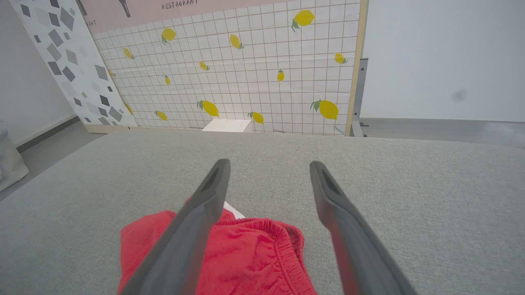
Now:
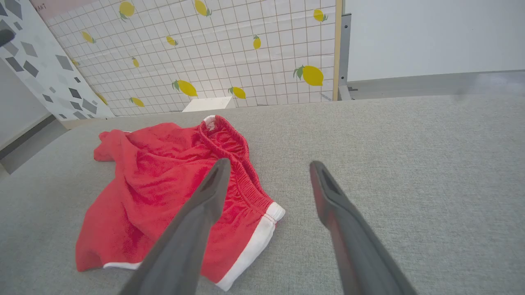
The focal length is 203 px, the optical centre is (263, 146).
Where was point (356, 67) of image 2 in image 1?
[369, 104]
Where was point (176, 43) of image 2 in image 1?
[207, 68]
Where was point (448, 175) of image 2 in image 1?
[452, 211]
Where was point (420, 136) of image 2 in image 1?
[429, 176]
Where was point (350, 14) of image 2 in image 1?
[367, 59]
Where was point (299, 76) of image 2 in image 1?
[316, 108]
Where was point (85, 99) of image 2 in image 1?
[113, 107]
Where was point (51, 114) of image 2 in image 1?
[75, 116]
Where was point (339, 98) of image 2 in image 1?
[352, 132]
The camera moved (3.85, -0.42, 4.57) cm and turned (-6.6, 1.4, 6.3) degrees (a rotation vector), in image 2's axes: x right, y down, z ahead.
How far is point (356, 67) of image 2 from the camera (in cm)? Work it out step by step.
Same point in image 1: (369, 104)
Lens distortion: small
With the camera's turn undone = (369, 104) rotated by (6.6, -1.4, -6.3) degrees = (360, 68)
Shift in x = 360 - 356 = 4 px, too small to triangulate
Depth ~ 94.6 cm
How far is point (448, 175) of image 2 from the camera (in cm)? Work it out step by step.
Same point in image 1: (452, 211)
Lens distortion: too large to triangulate
Depth ~ 21.1 cm
